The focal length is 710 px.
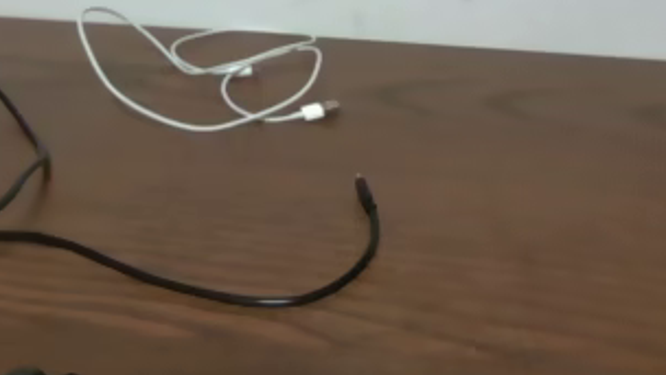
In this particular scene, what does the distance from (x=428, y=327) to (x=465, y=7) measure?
1.099 ft

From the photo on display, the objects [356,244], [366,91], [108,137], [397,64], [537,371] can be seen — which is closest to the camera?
[537,371]

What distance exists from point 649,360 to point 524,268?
77 mm

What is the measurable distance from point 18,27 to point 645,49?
531mm

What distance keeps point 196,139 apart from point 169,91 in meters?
0.074

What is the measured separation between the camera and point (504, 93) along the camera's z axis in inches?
20.82

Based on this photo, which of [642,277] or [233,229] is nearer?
[642,277]

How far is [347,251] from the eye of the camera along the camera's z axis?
0.379 meters

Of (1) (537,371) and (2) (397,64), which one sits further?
(2) (397,64)

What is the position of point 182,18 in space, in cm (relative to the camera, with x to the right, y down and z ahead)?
(-12.7, -14.5, 62.2)

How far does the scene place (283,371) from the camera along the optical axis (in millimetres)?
314

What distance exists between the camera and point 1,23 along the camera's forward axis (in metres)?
0.632

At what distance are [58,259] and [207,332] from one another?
95 millimetres

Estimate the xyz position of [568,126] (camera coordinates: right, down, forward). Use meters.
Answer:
(0.167, -0.043, 0.488)

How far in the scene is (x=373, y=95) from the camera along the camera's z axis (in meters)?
0.524

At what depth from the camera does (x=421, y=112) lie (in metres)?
0.502

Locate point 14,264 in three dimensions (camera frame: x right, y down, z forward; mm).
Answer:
(-157, 38, 374)

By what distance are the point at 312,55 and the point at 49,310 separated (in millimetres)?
309

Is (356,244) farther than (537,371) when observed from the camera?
Yes

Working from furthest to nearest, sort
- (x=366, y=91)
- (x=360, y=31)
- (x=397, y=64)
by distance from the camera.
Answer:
(x=360, y=31)
(x=397, y=64)
(x=366, y=91)

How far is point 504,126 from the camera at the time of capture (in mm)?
487

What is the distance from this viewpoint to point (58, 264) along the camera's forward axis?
37.3 centimetres

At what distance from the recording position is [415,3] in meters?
0.586
